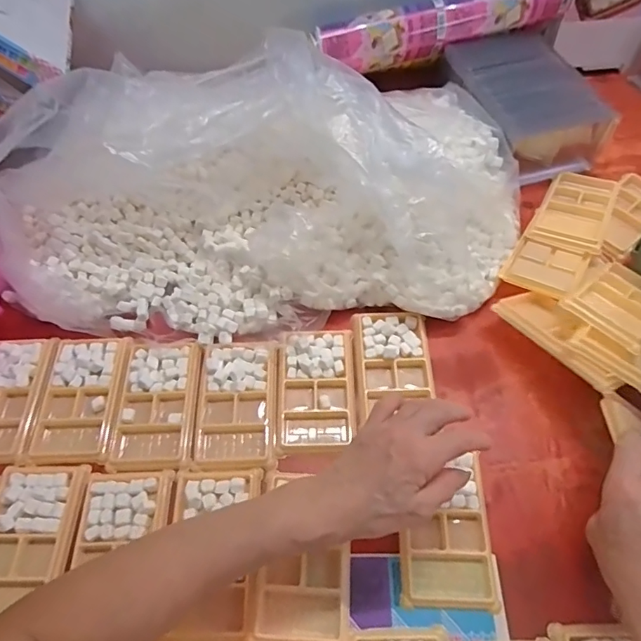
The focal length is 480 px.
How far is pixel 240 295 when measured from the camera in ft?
1.755

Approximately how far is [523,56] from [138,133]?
546mm

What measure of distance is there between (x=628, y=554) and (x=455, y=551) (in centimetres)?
13.0

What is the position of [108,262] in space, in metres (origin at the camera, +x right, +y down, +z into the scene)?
(-0.250, -0.068, 0.564)

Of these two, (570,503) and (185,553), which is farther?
(570,503)

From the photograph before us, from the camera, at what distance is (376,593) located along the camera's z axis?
1.323ft

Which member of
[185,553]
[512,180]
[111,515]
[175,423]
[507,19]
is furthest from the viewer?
[507,19]

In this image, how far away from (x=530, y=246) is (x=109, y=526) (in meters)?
0.535

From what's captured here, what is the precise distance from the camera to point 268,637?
373mm

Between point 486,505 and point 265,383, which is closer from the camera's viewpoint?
point 486,505

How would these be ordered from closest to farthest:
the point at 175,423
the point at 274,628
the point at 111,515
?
the point at 274,628 → the point at 111,515 → the point at 175,423

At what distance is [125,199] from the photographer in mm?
602

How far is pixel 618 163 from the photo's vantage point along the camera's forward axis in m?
0.675

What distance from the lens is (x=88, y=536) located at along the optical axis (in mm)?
418

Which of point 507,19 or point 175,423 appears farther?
point 507,19

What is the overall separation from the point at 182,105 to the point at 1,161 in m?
0.198

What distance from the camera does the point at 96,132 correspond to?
1.745ft

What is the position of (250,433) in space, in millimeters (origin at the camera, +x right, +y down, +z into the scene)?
(-70, 113, 477)

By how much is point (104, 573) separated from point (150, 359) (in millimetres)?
244

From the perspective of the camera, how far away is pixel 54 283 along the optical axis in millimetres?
537

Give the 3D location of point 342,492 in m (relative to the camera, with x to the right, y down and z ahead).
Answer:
(0.015, 0.117, 0.327)

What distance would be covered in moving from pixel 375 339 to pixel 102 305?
1.024 feet

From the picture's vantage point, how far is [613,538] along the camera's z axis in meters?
0.337
